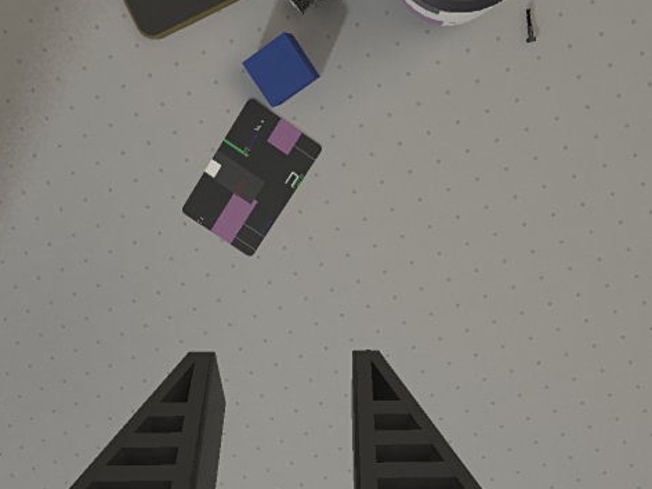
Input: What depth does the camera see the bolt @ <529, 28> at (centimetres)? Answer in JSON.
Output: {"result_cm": 40.4}
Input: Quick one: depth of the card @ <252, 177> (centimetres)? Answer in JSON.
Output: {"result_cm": 44.7}
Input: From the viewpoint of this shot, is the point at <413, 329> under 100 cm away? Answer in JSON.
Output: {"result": true}
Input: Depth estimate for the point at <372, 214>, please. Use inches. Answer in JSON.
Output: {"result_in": 17.5}
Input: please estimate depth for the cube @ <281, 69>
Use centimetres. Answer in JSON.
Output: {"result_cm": 40.0}
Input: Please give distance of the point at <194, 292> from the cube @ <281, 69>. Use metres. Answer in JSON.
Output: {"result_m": 0.160}
